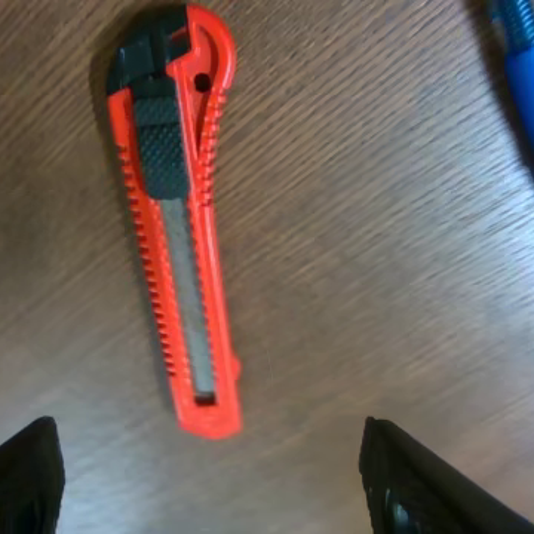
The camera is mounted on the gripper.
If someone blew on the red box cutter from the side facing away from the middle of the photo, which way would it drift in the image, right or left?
right
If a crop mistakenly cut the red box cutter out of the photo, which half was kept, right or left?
right
